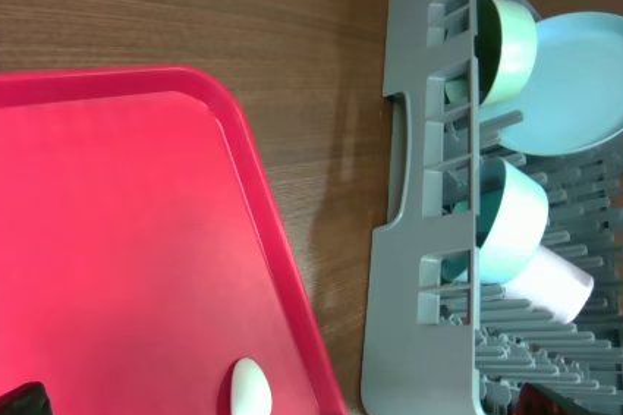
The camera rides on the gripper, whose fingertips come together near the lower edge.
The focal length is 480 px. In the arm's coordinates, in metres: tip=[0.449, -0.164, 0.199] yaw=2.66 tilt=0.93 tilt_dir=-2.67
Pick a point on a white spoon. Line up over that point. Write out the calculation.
White spoon: at (251, 396)
Going straight down, the gripper lands at: (44, 377)
Gap right in the image ~ 0.131 m
Gap up in the image ~ -0.013 m
Image right, in the arm's axes = (cos(yaw), sin(yaw)) = (cos(2.66), sin(2.66)) = (-0.886, 0.463)
Image up, in the arm's axes = (-sin(yaw), cos(yaw)) = (-0.463, -0.886)
Move = gap right * image right + gap up * image up = 0.131 * (-0.886, 0.463) + (-0.013) * (-0.463, -0.886) = (-0.110, 0.072) m
Target = tip + move = (0.449, -0.164) + (-0.110, 0.072) = (0.339, -0.092) m
Distance to move = sqrt((-0.110)**2 + 0.072**2) = 0.131 m
Lined up to begin with (within 0.02 m)? 0.131 >= 0.02, so no
